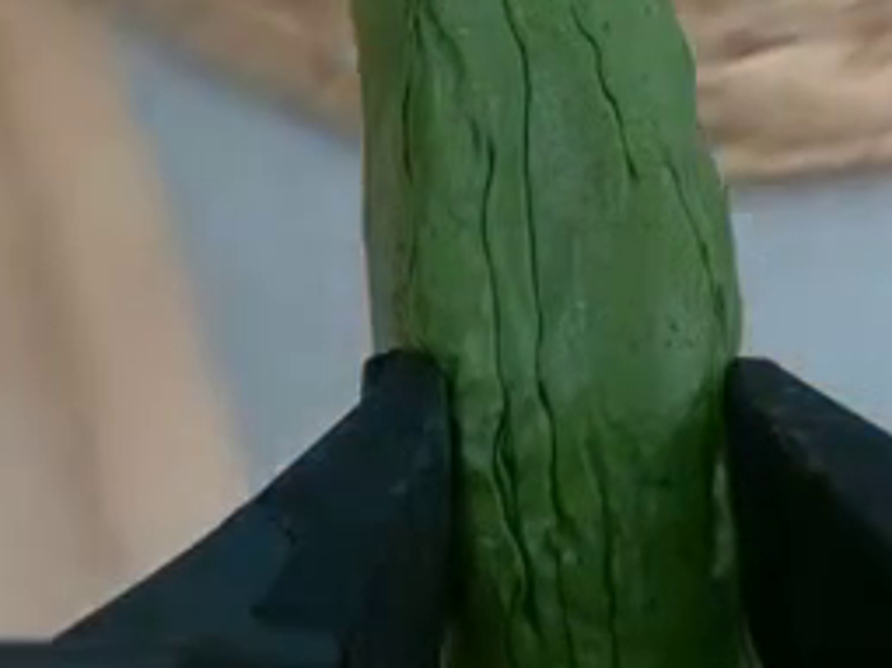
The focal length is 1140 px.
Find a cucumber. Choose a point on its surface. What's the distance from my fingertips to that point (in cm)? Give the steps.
Where the fingertips would meet: at (603, 399), depth ≈ 10.9 cm
Cucumber: at (550, 239), depth ≈ 10.4 cm
Ahead = object depth − fingertip depth = 10.4 − 10.9 = -0.5 cm
Right of the fingertips ≈ -0.5 cm
Down from the fingertips ≈ -1.5 cm
Distance = √(ahead² + right² + down²) = √((-0.5)² + (-0.5)² + (-1.5)²) = 1.7 cm
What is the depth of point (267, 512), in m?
0.073
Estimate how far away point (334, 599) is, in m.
0.062
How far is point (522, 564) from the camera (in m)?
0.097
